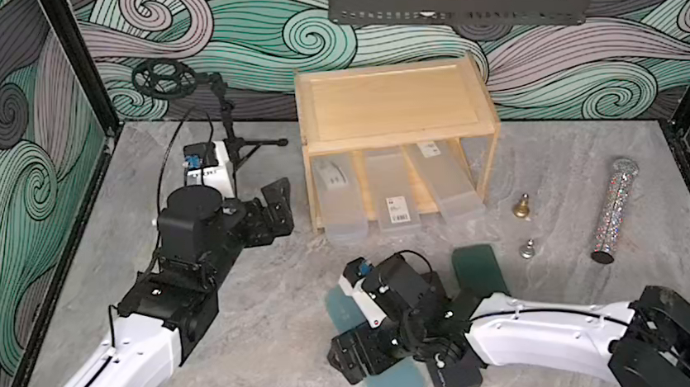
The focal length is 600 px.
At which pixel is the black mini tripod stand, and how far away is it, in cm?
(159, 77), 95.0 cm
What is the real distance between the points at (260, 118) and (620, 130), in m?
0.74
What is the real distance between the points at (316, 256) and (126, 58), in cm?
54.2
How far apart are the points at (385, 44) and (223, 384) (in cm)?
65.4
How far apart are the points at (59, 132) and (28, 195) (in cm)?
15.3
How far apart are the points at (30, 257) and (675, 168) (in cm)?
117.8
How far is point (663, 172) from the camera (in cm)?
115.6
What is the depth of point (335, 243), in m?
1.05
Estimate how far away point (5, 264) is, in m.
0.93
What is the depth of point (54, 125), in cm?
107.5
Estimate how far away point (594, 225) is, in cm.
106.3
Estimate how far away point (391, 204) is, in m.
1.04
